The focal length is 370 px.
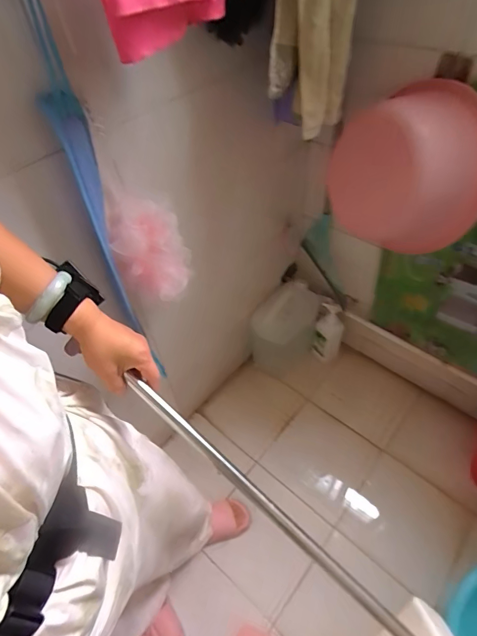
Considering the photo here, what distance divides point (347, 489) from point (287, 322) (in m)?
0.561

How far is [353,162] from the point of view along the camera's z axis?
893 millimetres

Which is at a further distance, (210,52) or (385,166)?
(385,166)

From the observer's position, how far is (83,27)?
0.461 metres

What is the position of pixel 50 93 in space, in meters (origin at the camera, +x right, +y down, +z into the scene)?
(-0.242, -0.288, 0.480)

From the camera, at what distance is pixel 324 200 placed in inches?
42.51

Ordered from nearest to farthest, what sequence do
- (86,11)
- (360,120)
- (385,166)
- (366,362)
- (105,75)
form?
(86,11) → (105,75) → (360,120) → (385,166) → (366,362)

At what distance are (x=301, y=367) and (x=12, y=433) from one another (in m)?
1.234

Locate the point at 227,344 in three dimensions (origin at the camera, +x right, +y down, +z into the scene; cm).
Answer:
(-4.1, 10.0, 140.6)

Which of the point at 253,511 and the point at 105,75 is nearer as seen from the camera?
the point at 105,75

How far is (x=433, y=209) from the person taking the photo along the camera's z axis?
878mm

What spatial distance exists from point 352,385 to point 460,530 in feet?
1.713

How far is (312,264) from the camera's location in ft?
4.229

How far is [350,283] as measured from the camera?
4.114 ft

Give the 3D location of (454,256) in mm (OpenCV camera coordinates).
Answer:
(554, -157, 961)

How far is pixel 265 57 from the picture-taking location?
633 millimetres

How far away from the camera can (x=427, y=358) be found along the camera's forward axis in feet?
4.004

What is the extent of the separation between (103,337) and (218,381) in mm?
1035

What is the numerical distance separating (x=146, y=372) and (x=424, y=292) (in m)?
0.905

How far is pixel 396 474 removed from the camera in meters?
1.207

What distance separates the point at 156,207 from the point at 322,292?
821 millimetres

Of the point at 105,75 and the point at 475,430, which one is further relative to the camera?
the point at 475,430

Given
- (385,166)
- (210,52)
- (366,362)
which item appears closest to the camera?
(210,52)
